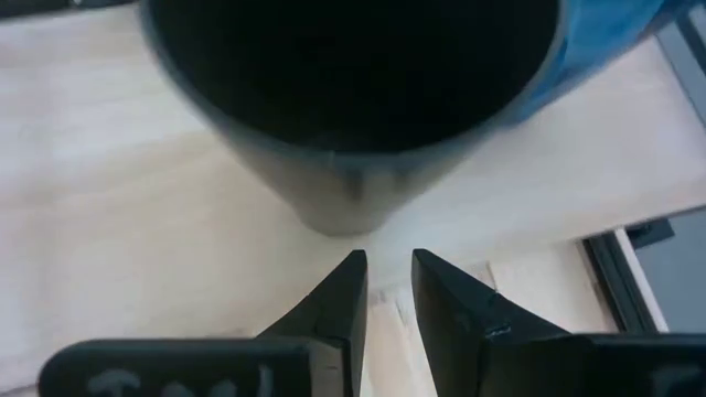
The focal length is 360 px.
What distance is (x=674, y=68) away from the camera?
223 millimetres

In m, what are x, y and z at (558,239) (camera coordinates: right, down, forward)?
(0.113, 0.022, 0.197)

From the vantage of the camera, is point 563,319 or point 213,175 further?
point 563,319

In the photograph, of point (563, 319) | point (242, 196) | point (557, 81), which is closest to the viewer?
point (557, 81)

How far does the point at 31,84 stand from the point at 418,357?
33.3cm

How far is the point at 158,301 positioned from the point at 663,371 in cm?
19.6

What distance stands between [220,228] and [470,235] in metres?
0.135

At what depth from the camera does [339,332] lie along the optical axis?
2.45 inches

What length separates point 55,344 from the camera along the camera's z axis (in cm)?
17.1

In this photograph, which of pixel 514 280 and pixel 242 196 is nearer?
pixel 242 196

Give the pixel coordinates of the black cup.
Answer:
(353, 100)

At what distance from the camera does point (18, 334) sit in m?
0.172

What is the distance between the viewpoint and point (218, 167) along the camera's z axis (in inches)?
7.80

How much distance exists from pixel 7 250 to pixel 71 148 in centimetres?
6.0

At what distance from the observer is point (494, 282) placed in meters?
0.330

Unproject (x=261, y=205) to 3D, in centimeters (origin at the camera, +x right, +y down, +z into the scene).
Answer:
(-5.0, 0.3, 19.4)

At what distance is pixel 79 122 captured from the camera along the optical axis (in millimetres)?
200

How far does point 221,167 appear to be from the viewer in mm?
198
